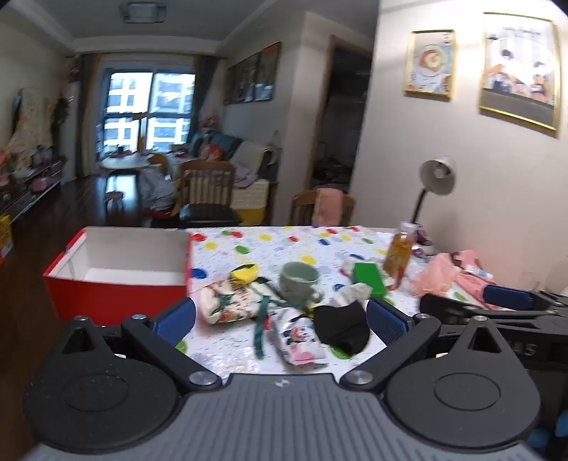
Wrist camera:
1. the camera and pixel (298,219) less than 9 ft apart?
Yes
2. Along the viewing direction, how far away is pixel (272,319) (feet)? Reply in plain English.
Somewhere near 1.5 ft.
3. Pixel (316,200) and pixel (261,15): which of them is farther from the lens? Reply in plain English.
Pixel (261,15) is more distant.
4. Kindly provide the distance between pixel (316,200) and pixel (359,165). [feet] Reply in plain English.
Looks like 1.2 ft.
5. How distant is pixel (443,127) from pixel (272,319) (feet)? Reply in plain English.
Somewhere around 3.8 ft.
